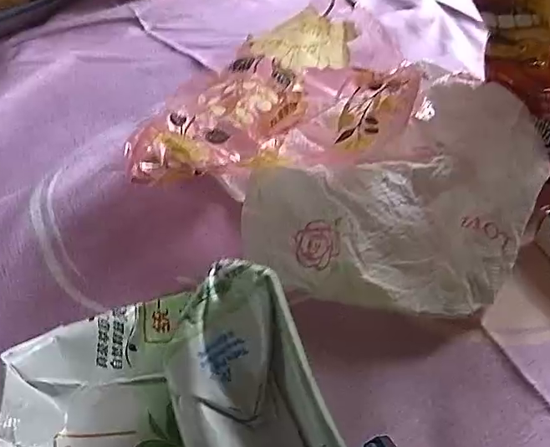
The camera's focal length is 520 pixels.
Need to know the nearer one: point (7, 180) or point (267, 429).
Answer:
It's point (267, 429).
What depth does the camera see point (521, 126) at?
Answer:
I'd estimate 19.3 cm.
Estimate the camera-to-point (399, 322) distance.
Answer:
16.4 cm.
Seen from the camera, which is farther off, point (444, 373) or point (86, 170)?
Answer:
Point (86, 170) is deeper.
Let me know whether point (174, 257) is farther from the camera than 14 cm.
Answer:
Yes.
